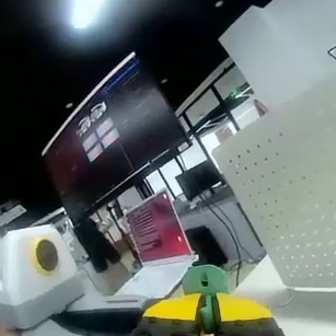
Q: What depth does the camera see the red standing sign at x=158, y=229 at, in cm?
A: Looks like 80.3 cm.
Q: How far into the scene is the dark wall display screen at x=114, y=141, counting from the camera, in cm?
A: Roughly 72.7 cm.
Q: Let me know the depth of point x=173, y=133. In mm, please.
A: 634 mm or so.
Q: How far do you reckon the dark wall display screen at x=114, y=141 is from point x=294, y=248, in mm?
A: roughly 592 mm
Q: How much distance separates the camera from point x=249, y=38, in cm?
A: Roughly 251.5 cm from the viewpoint.
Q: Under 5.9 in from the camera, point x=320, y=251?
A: Nope.
